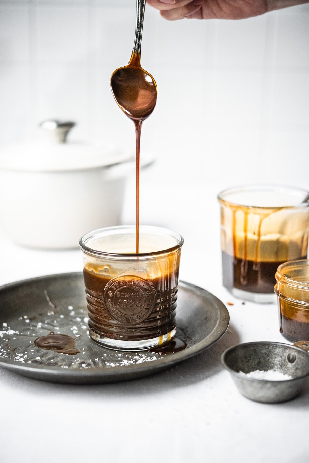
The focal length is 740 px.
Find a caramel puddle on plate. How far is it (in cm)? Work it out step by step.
Location: (57, 343)
Opposite edges: (34, 339), (79, 351)
Size in pixels = sqrt((79 - 34)**2 + (351 - 339)**2) = 47 px
Physical size ~ 3.9 cm
Depth = focal length * physical size / size in pixels = 740 * 3.9 / 47 = 61.4 cm
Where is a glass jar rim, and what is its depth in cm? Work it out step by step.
Location: (130, 254)
Opposite edges: (78, 242), (183, 240)
Size in pixels = sqrt((183 - 78)**2 + (242 - 240)**2) = 105 px
Physical size ~ 8.7 cm
Depth = focal length * physical size / size in pixels = 740 * 8.7 / 105 = 61.3 cm
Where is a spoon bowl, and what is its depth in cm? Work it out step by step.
Location: (134, 90)
Opposite edges: (132, 53), (143, 120)
Size in pixels = sqrt((143 - 132)**2 + (120 - 53)**2) = 68 px
Physical size ~ 5.9 cm
Depth = focal length * physical size / size in pixels = 740 * 5.9 / 68 = 64.2 cm
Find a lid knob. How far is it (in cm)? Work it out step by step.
Location: (57, 129)
Opposite edges: (39, 125), (68, 132)
Size in pixels = sqrt((68 - 39)**2 + (132 - 125)**2) = 30 px
Physical size ~ 3.5 cm
Depth = focal length * physical size / size in pixels = 740 * 3.5 / 30 = 86.3 cm
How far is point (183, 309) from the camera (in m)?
0.673
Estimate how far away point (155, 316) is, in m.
0.599
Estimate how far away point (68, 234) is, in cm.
85.2
